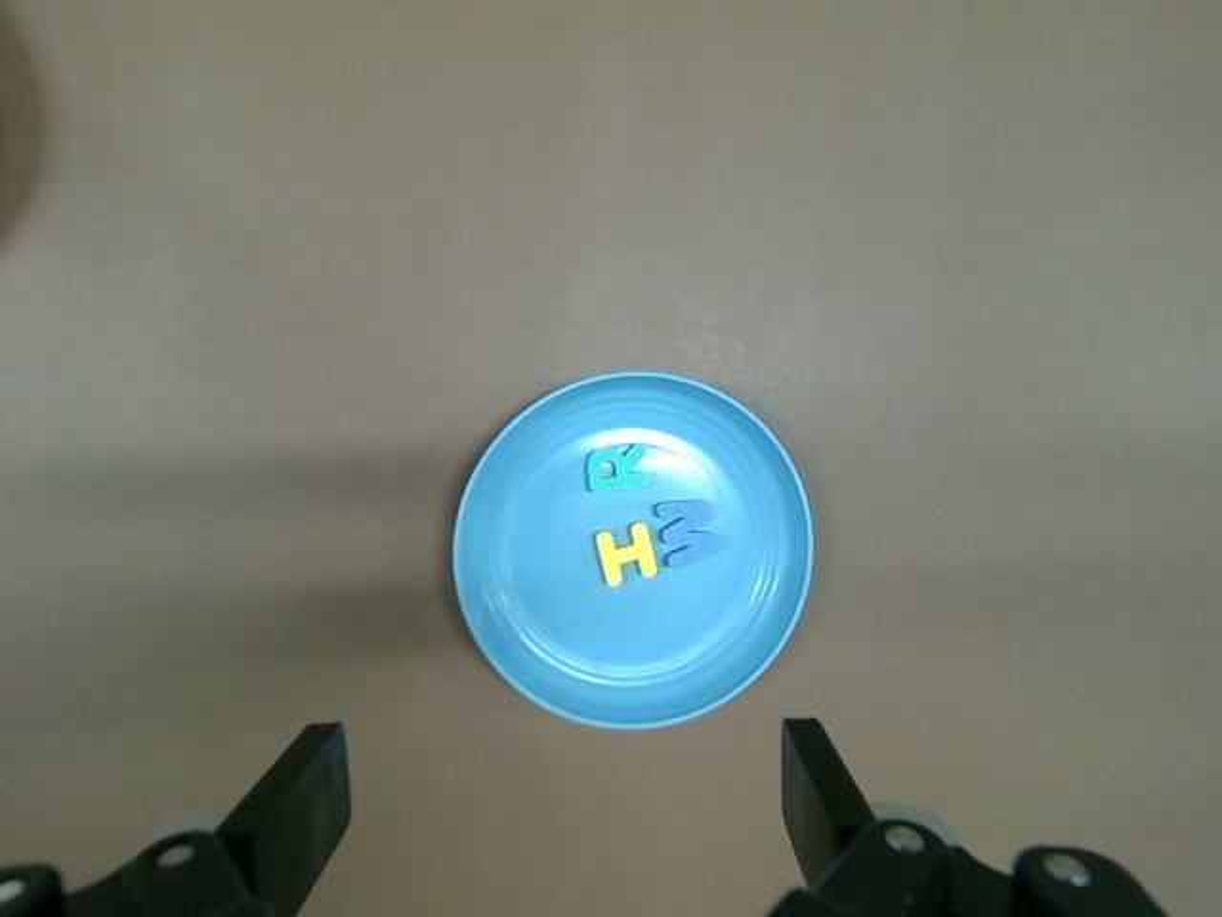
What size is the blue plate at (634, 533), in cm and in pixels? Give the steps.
True size ≈ 19.7 cm
Edge pixels: (473, 630), (792, 470)
Size in pixels = √((792 − 473)² + (630 − 470)²) = 357 px
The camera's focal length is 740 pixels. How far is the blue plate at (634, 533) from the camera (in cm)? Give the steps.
Distance = focal length × true size / size in pixels = 740 × 19.7 / 357 = 40.8 cm
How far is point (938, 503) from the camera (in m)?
0.446
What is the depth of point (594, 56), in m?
0.411
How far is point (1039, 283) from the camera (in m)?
0.444
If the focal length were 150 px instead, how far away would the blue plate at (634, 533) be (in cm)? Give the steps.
Distance = focal length × true size / size in pixels = 150 × 19.7 / 357 = 8.3 cm
